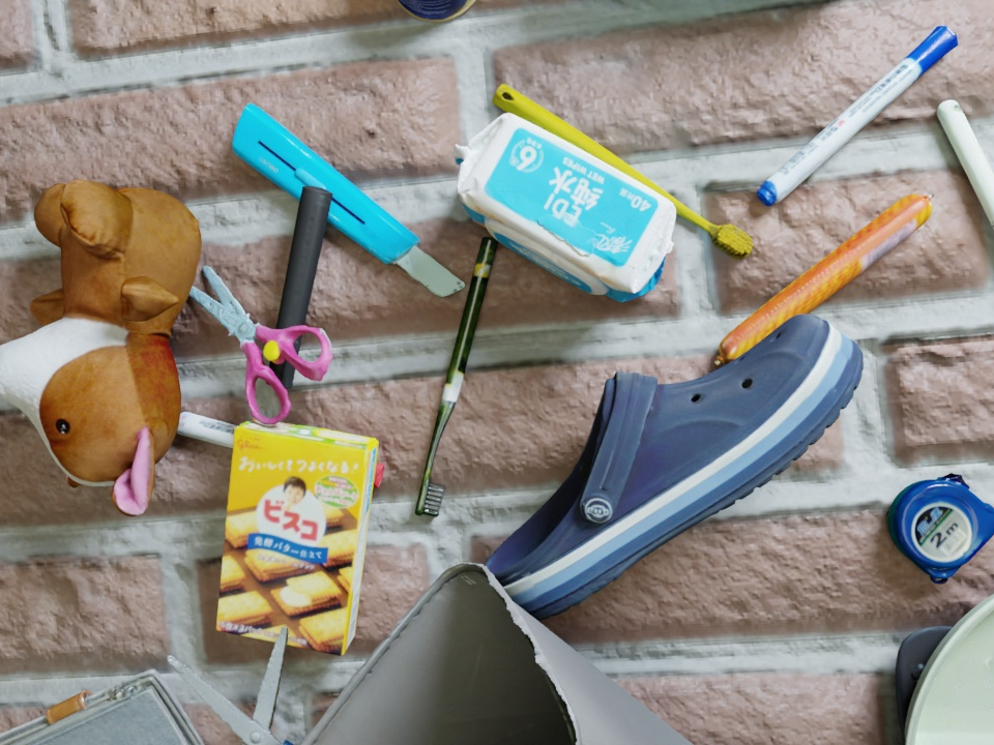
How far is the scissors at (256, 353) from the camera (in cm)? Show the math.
Opposite edges: (189, 294), (327, 371)
Real span across the view ≈ 10.2 cm
Span in the image = √((327 − 189)² + (371 − 294)²) = 158 px
Focal length ≈ 950 px
Depth = focal length × real span ÷ span in the image = 950 × 10.2 ÷ 158 = 61.3 cm
